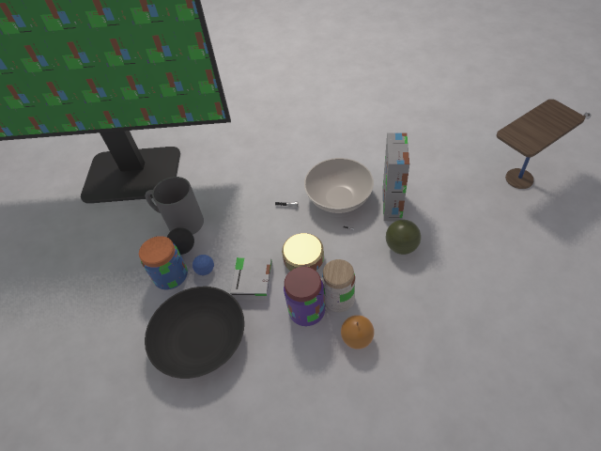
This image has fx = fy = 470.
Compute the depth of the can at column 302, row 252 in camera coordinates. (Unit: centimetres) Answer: 94.0 centimetres
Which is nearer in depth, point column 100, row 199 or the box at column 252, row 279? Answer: the box at column 252, row 279
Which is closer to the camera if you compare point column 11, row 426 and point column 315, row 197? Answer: point column 11, row 426
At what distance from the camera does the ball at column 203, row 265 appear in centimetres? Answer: 93.8 centimetres
